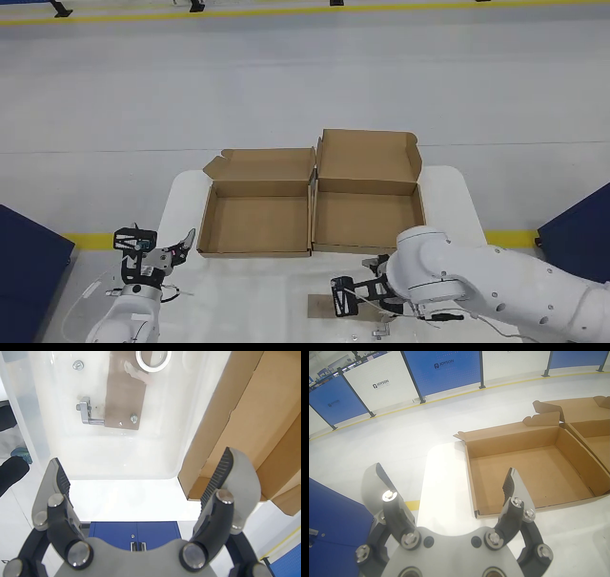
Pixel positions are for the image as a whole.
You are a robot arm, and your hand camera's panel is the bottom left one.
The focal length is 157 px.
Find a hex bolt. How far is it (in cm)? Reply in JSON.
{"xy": [78, 364], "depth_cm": 20.9}
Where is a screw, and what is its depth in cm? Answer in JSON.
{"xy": [133, 417], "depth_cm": 26.8}
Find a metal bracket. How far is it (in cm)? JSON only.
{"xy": [87, 414], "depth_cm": 23.5}
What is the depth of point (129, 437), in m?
0.295
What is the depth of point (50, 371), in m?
0.218
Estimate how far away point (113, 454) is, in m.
0.314
